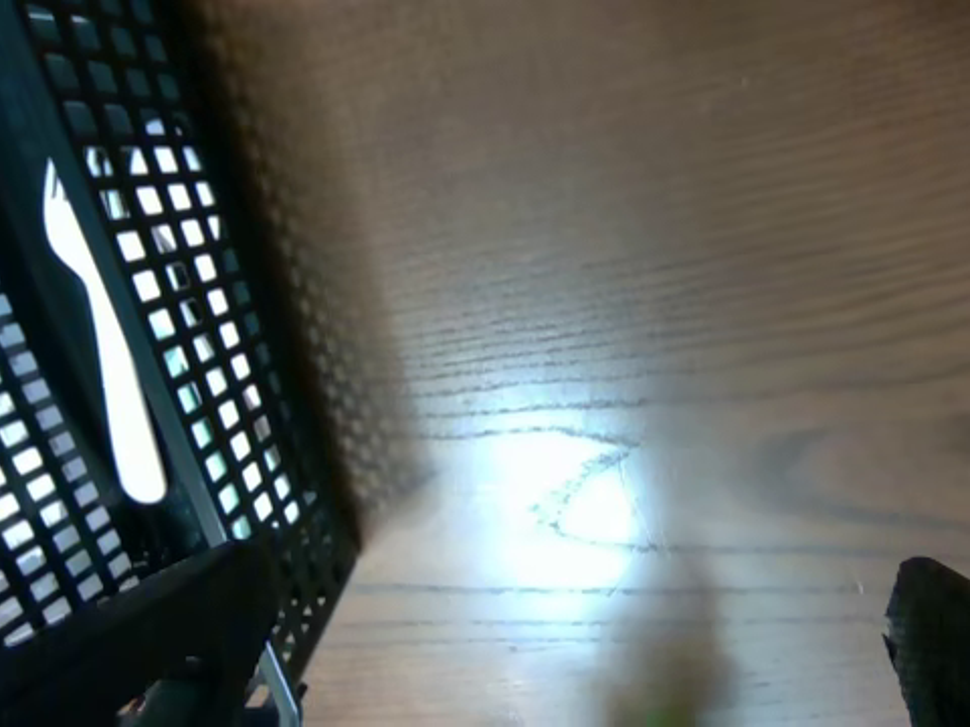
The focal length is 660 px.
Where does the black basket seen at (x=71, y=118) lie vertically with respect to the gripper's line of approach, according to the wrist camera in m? 0.058 metres up
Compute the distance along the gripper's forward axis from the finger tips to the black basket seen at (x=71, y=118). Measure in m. 0.115 metres
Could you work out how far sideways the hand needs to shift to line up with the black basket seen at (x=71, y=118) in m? 0.138 metres to the left
